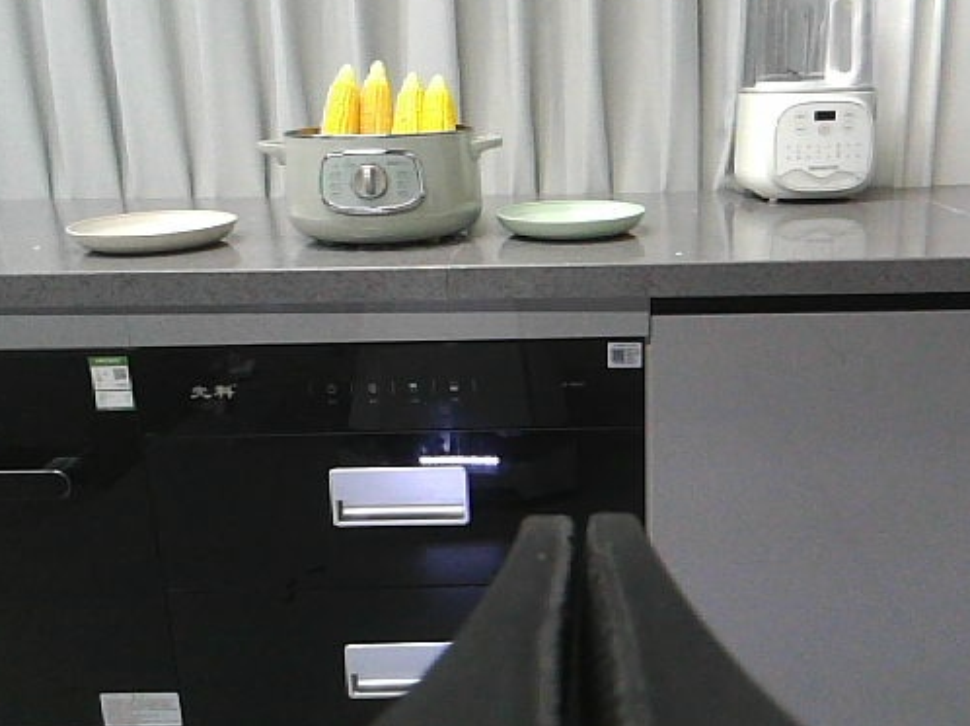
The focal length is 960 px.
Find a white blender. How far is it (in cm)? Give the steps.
Position in the image: (805, 84)
Opposite edges: (743, 75), (871, 75)
Size in the image = 871 - 743 = 128 px
True size ≈ 21.0 cm
Depth = focal length × true size / size in the image = 960 × 21.0 / 128 = 157.5 cm
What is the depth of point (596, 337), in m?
1.099
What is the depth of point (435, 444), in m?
1.136
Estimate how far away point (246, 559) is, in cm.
117.6
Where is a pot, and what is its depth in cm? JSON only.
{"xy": [376, 189], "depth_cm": 112.1}
